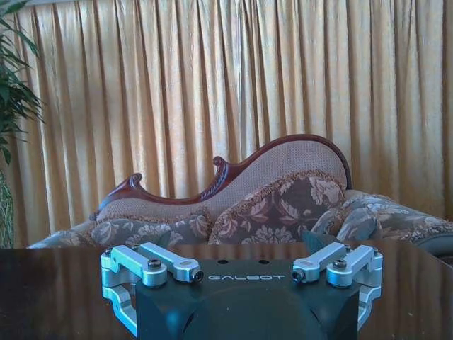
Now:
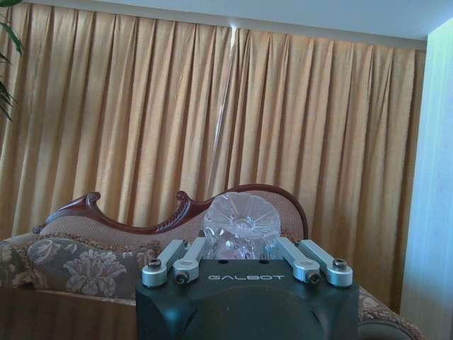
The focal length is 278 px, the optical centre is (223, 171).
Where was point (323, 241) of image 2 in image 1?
[364, 182]
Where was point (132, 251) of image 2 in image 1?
[183, 220]
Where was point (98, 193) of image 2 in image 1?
[140, 174]
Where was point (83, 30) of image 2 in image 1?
[88, 20]
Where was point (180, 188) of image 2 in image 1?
[214, 156]
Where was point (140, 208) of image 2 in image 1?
[179, 183]
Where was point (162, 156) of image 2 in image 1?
[190, 129]
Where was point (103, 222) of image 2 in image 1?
[150, 200]
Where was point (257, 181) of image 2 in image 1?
[288, 134]
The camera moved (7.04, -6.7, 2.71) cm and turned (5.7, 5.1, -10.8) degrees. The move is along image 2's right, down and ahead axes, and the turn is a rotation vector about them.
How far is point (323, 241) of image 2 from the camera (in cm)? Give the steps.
Match in image 1: (364, 182)
Lens distortion: small
Without the rotation = (364, 182) rotated by (-5.7, -5.1, 10.8) degrees = (329, 232)
Shift in y = 232 − 241 = -9 px, too small to triangulate
Depth by eye ≈ 227.7 cm
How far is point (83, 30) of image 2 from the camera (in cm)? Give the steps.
Match in image 1: (88, 20)
Lens distortion: small
Without the rotation = (88, 20) rotated by (-5.7, -5.1, 10.8) degrees = (93, 24)
Shift in x = 93 − 83 = 10 px
Pixels from centre = 93 − 223 = -130 px
Depth = (focal length × move right − pixels from centre × move ahead) / shift = (278 × 7.04 − (-130) × 2.71) / 10 = (1957.12 − (-352.3)) / 10 = 2309.42 / 10 = 230.9 cm
